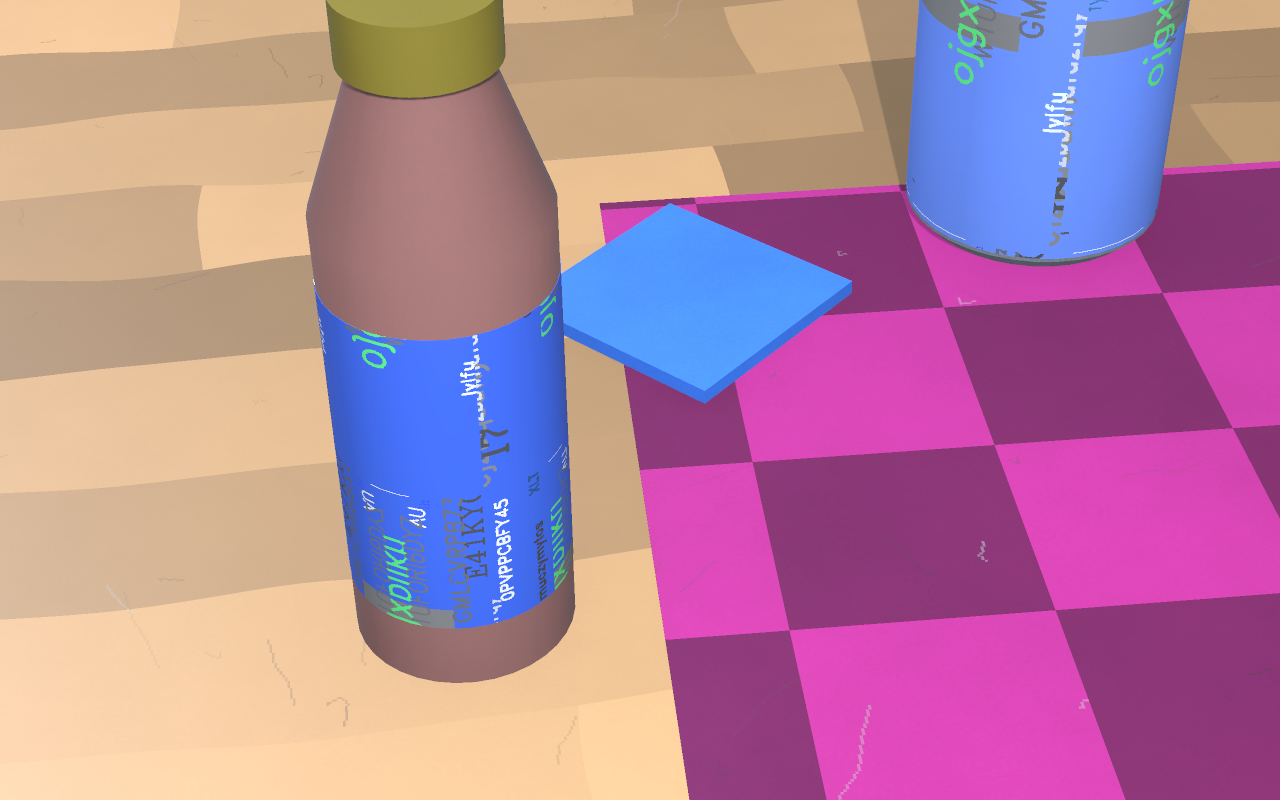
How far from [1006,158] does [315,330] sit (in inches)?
6.94

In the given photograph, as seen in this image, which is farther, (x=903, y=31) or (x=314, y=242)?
(x=903, y=31)

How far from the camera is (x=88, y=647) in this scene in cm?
43.7

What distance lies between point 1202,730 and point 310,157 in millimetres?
302

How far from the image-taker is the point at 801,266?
539 millimetres

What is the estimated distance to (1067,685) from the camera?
424 mm

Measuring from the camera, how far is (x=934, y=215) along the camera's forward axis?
548mm

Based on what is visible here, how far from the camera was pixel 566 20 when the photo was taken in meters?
0.659

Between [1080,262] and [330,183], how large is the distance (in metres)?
0.241

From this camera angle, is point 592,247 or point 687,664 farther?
point 592,247

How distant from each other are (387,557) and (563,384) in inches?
1.90

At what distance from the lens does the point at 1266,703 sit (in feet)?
1.375

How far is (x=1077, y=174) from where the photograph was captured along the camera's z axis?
1.718 ft

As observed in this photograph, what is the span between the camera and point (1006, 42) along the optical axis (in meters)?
0.506

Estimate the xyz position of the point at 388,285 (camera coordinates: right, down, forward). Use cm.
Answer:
(-4.4, -2.0, 37.0)

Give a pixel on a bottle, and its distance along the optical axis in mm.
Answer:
(443, 343), 377 mm

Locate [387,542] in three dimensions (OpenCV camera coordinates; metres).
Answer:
(-0.049, 0.027, 0.409)

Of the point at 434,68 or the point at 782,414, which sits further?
the point at 782,414
